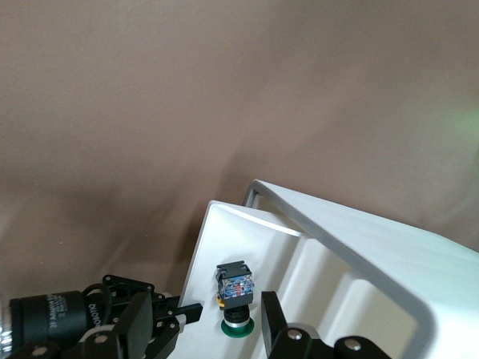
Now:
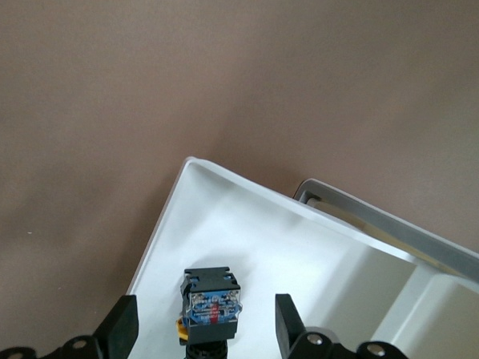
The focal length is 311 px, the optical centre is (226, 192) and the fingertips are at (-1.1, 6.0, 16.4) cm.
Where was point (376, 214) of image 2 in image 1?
[283, 202]
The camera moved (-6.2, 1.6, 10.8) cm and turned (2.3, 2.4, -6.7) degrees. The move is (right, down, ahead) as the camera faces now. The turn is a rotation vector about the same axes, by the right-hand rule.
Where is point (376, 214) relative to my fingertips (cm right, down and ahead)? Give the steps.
In image 1: (283, 202)
Lens distortion: small
Corrected for the turn = (283, 202) rotated by (-2.3, -2.4, 6.7) degrees = (268, 220)
Parallax in x = 268 − 376 = -108 px
Pixels from centre = 268 − 226 = 42 px
Depth = (focal length × move right − pixels from centre × move ahead) ÷ parallax = (311 × (-6.2) − 42 × 10.8) ÷ (-108) = (-1928.2 − 453.6) ÷ (-108) = -2381.8 ÷ (-108) = 22.1 cm
Right of the camera ≈ 10.8 cm
Down from the camera ≈ 1.5 cm
Offset = (right, down, depth) − fingertips = (10.8, 1.5, 22.1) − (-1.1, 6.0, 16.4) = (11.9, -4.5, 5.7) cm
Would the fingertips close on that exact spot? no
